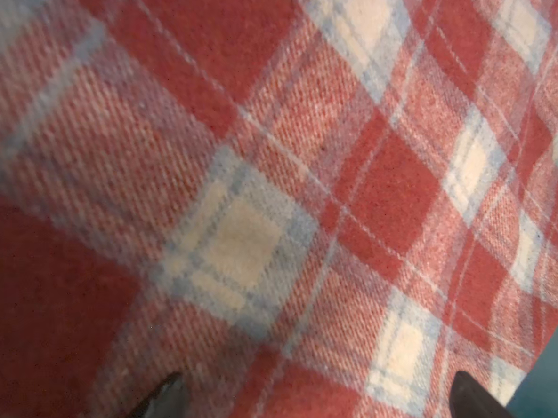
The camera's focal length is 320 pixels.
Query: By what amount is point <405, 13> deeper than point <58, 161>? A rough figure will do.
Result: 4 centimetres
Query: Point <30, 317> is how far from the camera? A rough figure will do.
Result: 8 centimetres
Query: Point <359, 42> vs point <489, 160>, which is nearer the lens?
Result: point <359, 42>
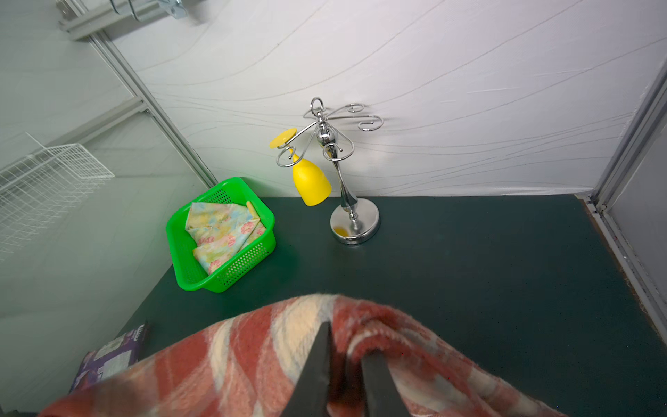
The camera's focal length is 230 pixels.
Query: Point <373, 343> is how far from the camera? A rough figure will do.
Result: 8 centimetres
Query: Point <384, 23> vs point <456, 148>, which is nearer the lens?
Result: point <384, 23>
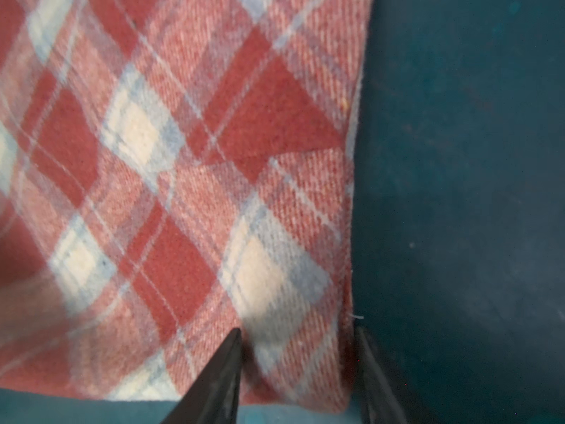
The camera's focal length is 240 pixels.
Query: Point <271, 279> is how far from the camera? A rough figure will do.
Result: 10 centimetres
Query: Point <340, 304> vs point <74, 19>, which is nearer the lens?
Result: point <340, 304>
